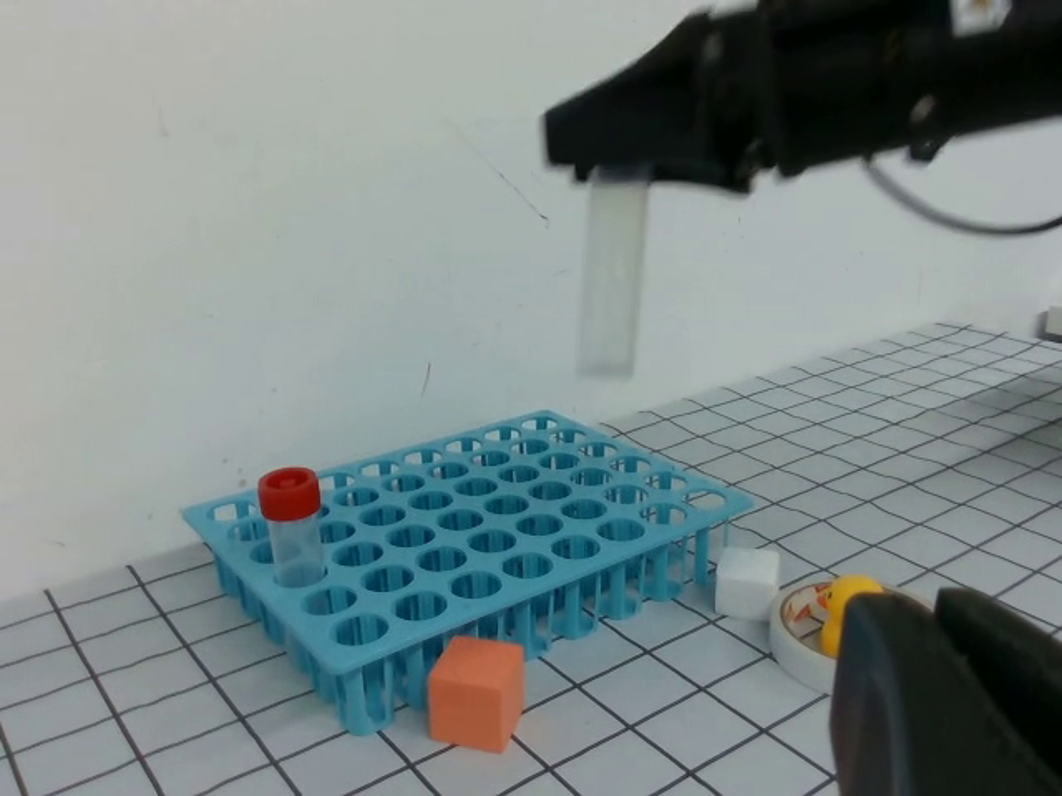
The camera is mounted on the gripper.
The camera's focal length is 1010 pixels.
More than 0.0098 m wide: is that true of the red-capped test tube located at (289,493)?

Yep.

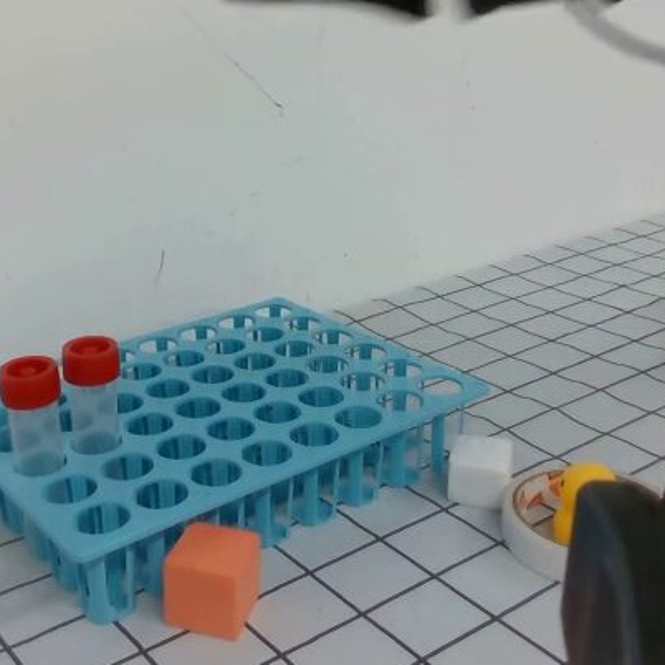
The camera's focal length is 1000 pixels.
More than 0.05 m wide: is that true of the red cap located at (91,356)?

Nope.

